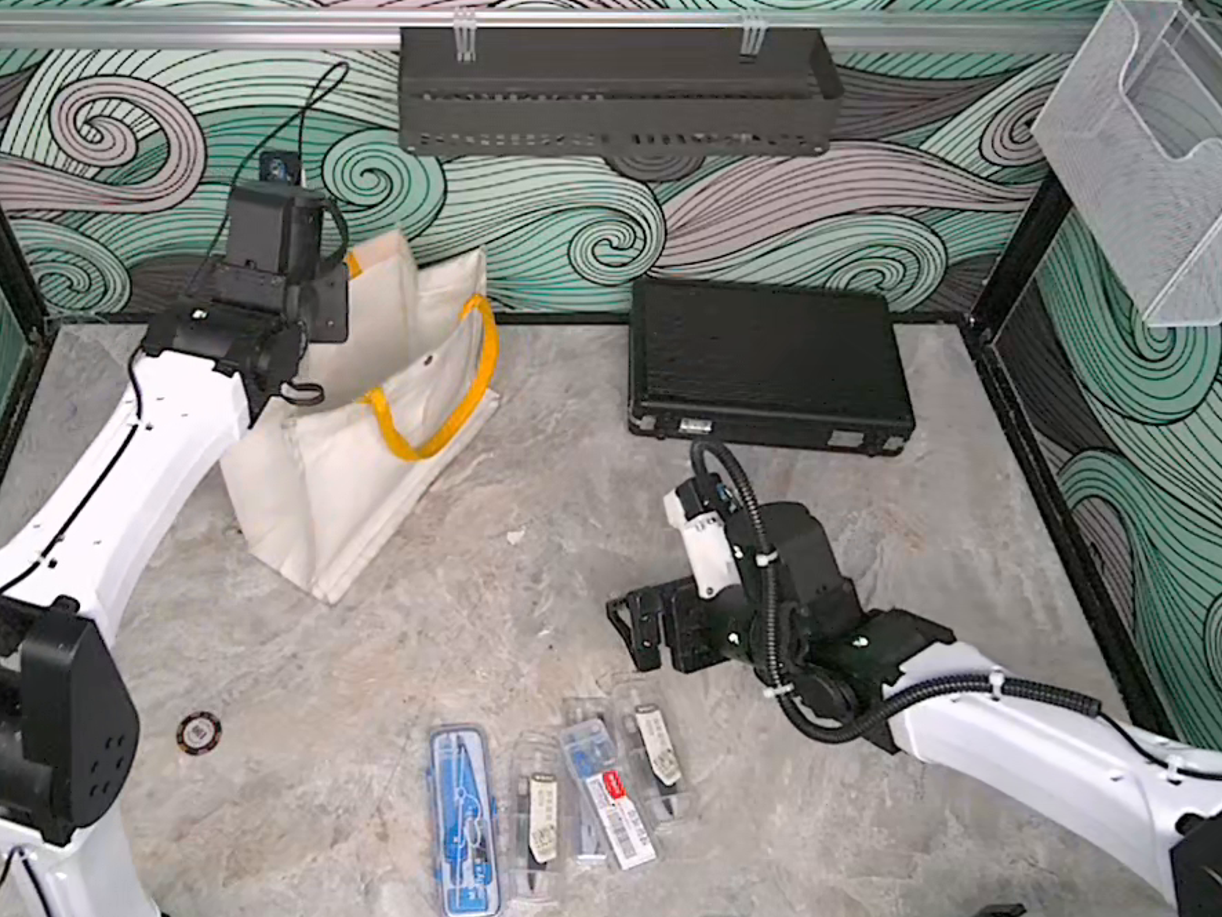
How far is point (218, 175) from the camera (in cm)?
112.4
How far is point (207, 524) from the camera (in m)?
1.05
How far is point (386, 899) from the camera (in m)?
0.81
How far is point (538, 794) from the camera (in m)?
0.85
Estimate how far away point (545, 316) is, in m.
1.26
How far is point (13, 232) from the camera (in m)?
1.18
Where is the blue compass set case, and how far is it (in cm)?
(464, 794), 85.1 cm
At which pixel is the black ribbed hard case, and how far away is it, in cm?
(693, 342), 114.3 cm
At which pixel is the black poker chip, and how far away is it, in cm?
(200, 732), 90.1 cm
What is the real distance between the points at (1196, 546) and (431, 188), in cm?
84.1
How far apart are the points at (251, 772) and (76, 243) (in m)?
0.67
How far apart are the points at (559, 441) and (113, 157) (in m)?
0.58
